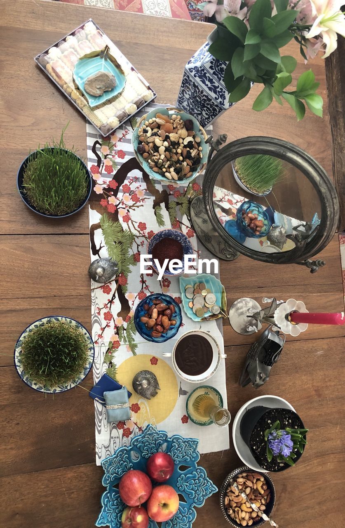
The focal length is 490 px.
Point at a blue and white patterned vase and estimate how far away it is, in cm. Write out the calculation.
Position in the image: (203, 86)
Endpoints: (203, 126), (214, 29)
Size in the image = sqrt((214 - 203)^2 + (126 - 29)^2) = 98 px
True size: about 20.3 cm
Distance = focal length * true size / size in the image = 490 * 20.3 / 98 = 101.5 cm
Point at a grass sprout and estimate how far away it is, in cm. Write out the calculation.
Position in the image: (55, 179)
Endpoints: (53, 140), (58, 215)
Size in the image = sqrt((58 - 53)^2 + (215 - 140)^2) = 75 px
True size: about 16.1 cm
Distance = focal length * true size / size in the image = 490 * 16.1 / 75 = 105.2 cm
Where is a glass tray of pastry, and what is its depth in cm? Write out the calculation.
Position in the image: (111, 92)
Endpoints: (58, 41), (133, 114)
Size in the image = sqrt((133 - 58)^2 + (114 - 41)^2) = 105 px
True size: about 23.9 cm
Distance = focal length * true size / size in the image = 490 * 23.9 / 105 = 111.5 cm
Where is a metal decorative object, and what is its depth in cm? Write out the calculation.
Position in the image: (288, 156)
Endpoints: (203, 189), (337, 218)
Size in the image = sqrt((337 - 203)^2 + (218 - 189)^2) = 137 px
True size: about 26.5 cm
Distance = focal length * true size / size in the image = 490 * 26.5 / 137 = 94.8 cm
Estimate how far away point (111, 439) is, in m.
1.07
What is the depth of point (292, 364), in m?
1.19
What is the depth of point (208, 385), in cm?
113.4
